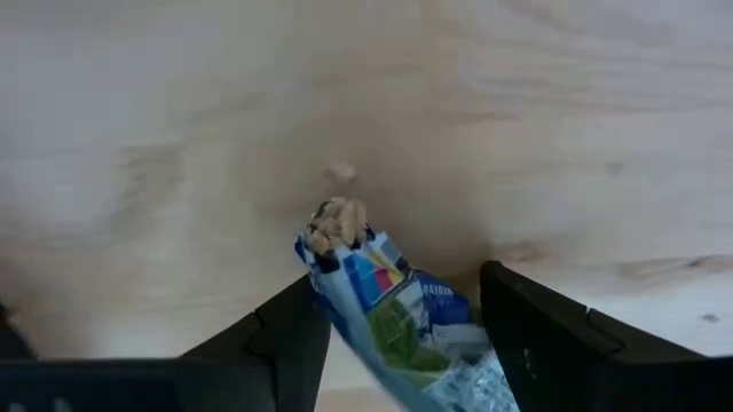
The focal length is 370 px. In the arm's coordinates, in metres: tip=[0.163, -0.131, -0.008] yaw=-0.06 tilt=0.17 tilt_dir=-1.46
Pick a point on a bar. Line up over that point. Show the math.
Bar: at (389, 311)
Going straight down, the gripper lands at: (403, 274)
Error right in the image ≈ -0.007 m
Error up in the image ≈ 0.009 m (as if seen from straight overhead; perspective puts the point's pixel below the landing spot)
Image right, in the arm's axes = (cos(yaw), sin(yaw)) = (cos(-0.06), sin(-0.06)) = (0.998, -0.060)
Image up, in the arm's axes = (-sin(yaw), cos(yaw)) = (0.060, 0.998)
Move = error right × image right + error up × image up = -0.007 × (0.998, -0.060) + 0.009 × (0.060, 0.998) = (-0.006, 0.009) m
New position = tip + move = (0.163, -0.131) + (-0.006, 0.009) = (0.157, -0.122) m
Distance to move = √((-0.006)² + 0.009²) = 0.011 m
Lined up to begin with (within 0.02 m)? 0.011 < 0.02, so yes
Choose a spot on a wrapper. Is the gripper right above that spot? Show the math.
Wrapper: at (344, 275)
Going straight down, the gripper lands at: (403, 274)
Error right in the image ≈ -0.016 m
Error up in the image ≈ 0.018 m
Image right, in the arm's axes = (cos(yaw), sin(yaw)) = (cos(-0.06), sin(-0.06)) = (0.998, -0.060)
Image up, in the arm's axes = (-sin(yaw), cos(yaw)) = (0.060, 0.998)
Move = error right × image right + error up × image up = -0.016 × (0.998, -0.060) + 0.018 × (0.060, 0.998) = (-0.015, 0.019) m
New position = tip + move = (0.163, -0.131) + (-0.015, 0.019) = (0.148, -0.112) m
Distance to move = √((-0.015)² + 0.019²) = 0.024 m
Lined up (within 0.02 m)? 0.024 ≥ 0.02, so no
